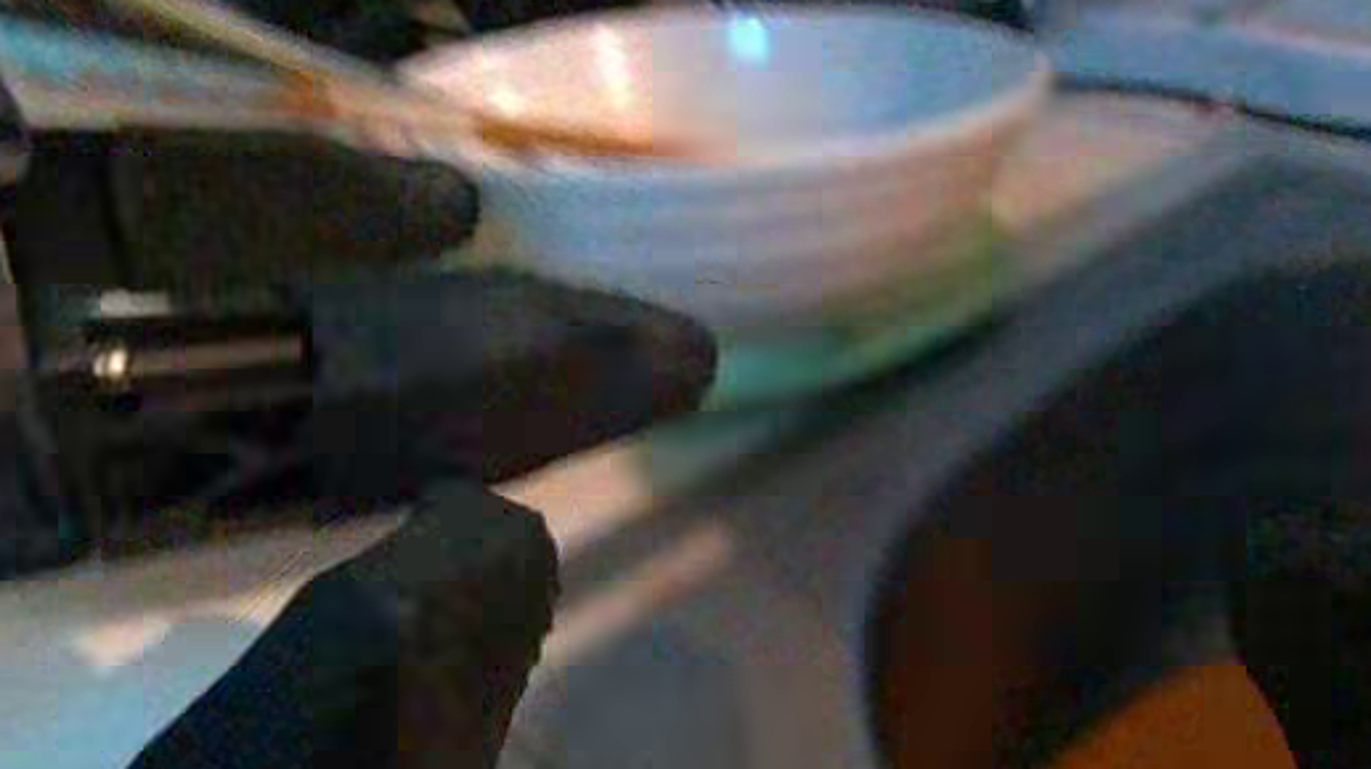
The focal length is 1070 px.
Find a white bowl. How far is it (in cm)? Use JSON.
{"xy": [841, 155], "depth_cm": 18.9}
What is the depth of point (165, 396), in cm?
10.0
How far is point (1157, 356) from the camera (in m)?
0.327
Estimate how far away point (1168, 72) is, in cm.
48.9
